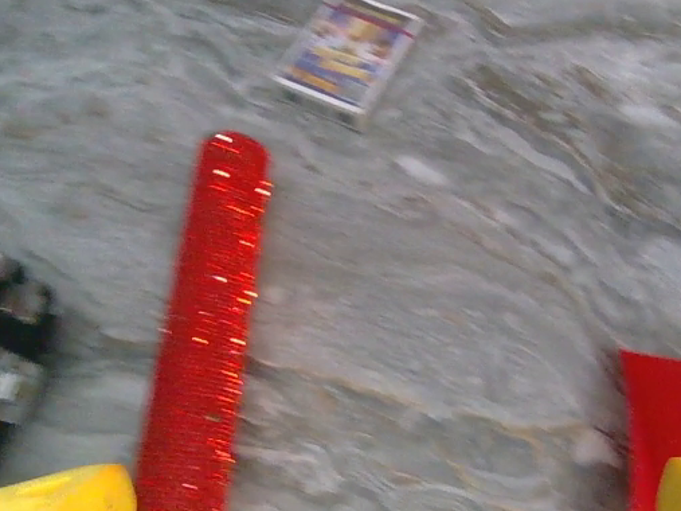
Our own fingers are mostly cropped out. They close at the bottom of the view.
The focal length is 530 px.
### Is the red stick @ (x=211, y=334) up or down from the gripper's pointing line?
Down.

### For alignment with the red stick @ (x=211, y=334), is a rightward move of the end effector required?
No.

